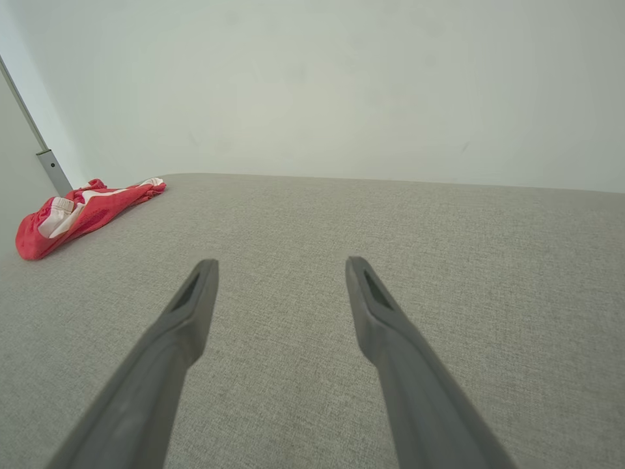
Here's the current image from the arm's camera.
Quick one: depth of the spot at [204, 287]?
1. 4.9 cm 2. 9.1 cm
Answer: 2. 9.1 cm
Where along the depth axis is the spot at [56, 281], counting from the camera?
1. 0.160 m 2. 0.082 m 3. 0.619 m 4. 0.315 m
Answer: 4. 0.315 m
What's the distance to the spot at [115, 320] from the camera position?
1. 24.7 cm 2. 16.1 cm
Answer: 1. 24.7 cm
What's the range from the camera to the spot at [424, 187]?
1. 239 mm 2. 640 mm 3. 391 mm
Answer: 3. 391 mm
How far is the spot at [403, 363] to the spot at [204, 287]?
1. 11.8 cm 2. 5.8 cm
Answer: 2. 5.8 cm
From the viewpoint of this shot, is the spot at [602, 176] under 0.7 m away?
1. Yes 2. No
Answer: 1. Yes
